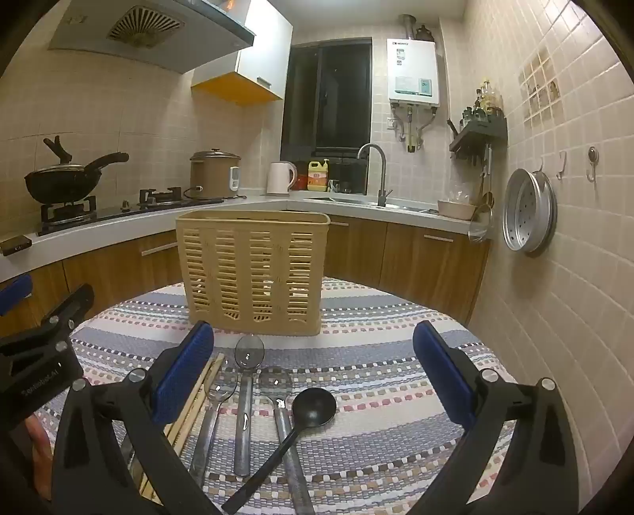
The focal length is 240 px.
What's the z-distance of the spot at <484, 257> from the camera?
about 95.1 centimeters
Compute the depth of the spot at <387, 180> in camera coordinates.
about 156.5 centimeters
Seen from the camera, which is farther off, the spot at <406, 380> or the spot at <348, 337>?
the spot at <348, 337>
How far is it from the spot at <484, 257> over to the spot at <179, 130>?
about 171.3 centimeters
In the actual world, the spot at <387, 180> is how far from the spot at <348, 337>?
about 148.2 centimeters
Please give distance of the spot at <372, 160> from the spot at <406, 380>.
about 159.1 centimeters
